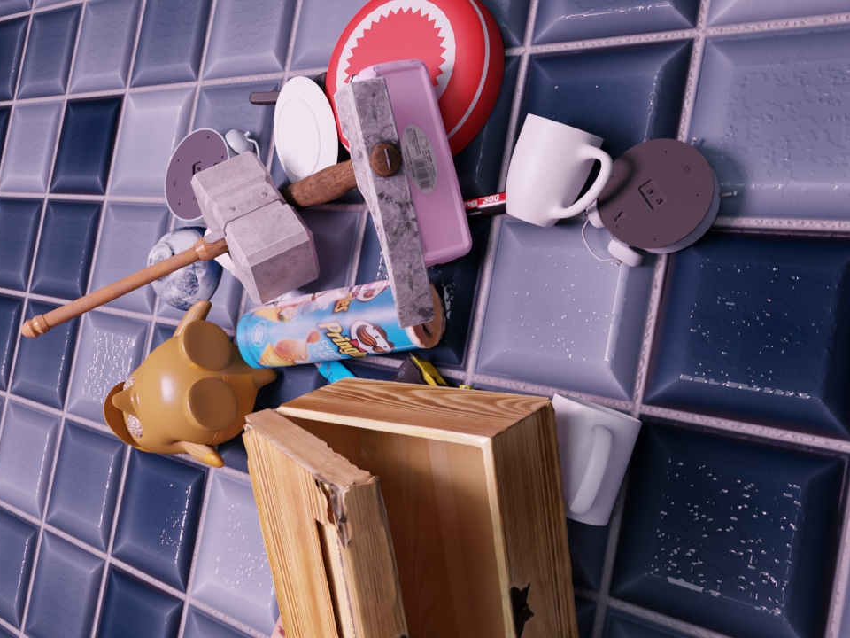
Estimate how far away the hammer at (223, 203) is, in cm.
89.9
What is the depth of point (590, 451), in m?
0.632
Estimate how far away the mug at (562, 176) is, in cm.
73.2
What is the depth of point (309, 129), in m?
0.939
